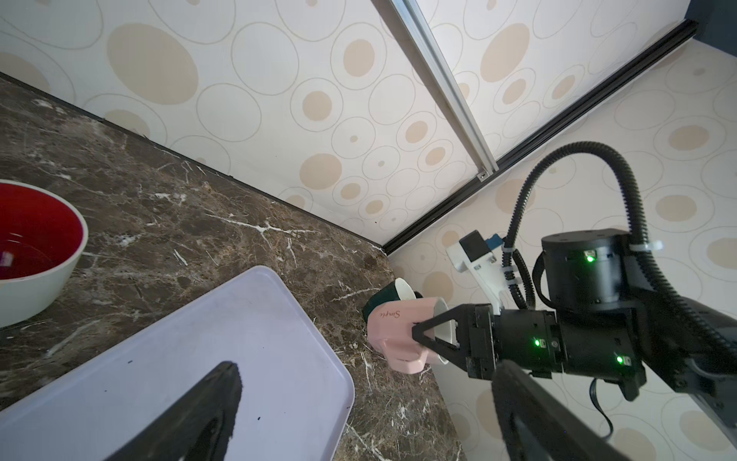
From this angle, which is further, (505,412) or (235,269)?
(235,269)

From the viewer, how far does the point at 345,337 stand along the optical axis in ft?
1.702

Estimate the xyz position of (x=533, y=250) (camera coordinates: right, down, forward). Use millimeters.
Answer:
(461, 49, 704)

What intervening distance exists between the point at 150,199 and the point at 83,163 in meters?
0.075

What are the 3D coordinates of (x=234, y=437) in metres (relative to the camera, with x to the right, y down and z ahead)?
(-0.147, 0.217, 0.289)

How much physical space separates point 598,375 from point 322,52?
0.535m

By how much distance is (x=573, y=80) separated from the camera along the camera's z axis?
2.151ft

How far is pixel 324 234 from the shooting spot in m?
0.668

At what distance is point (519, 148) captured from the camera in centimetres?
76.9

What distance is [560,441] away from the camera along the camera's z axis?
63 millimetres

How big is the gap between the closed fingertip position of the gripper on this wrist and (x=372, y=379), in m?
0.479

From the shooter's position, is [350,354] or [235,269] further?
[350,354]

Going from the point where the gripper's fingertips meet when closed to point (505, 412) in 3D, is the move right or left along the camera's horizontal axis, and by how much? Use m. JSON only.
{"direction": "right", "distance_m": 0.048}

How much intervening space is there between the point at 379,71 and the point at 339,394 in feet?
1.794

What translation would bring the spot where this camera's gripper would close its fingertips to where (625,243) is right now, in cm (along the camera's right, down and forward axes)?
(22.2, -4.1, 12.4)

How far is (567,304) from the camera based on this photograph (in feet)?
0.771

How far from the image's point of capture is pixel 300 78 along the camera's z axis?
458mm

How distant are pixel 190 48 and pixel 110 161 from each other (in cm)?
18.7

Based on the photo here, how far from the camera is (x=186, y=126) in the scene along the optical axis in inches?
17.83

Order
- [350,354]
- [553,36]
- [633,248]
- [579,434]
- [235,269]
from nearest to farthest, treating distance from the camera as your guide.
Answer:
1. [579,434]
2. [633,248]
3. [235,269]
4. [350,354]
5. [553,36]

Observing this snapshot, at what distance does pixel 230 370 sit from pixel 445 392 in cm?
80.5

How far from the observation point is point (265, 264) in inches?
18.25

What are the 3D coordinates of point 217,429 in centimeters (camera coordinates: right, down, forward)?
(-4.7, 5.9, 8.2)

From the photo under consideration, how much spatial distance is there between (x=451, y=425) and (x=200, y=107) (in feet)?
2.759

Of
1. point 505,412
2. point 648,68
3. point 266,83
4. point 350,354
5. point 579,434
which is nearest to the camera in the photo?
point 579,434

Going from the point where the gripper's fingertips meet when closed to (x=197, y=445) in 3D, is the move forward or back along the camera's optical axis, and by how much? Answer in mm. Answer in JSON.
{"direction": "back", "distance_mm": 18}

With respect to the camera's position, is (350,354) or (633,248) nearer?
(633,248)
